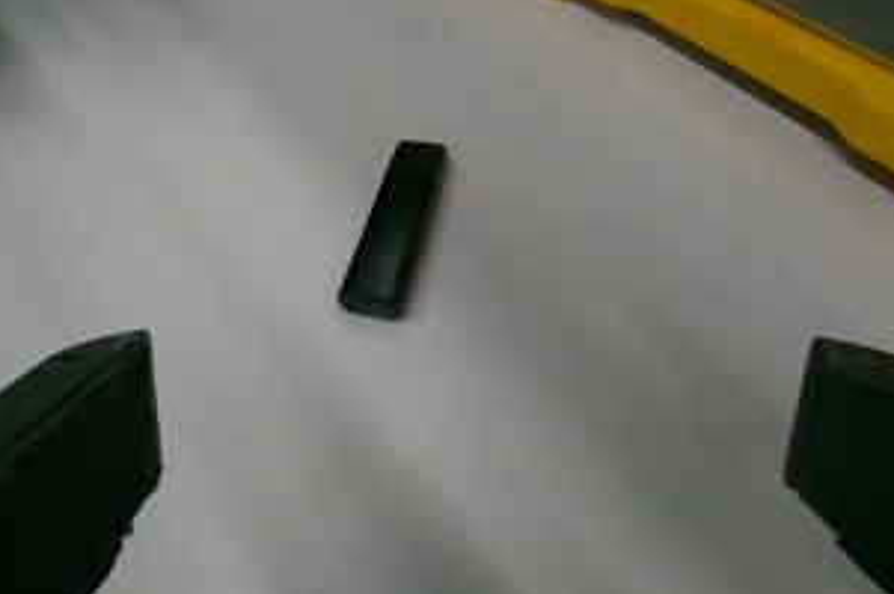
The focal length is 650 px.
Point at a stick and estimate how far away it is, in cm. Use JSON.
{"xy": [393, 230], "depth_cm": 18.3}
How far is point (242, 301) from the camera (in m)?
0.186
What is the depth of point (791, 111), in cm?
20.6
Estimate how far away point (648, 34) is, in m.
0.233
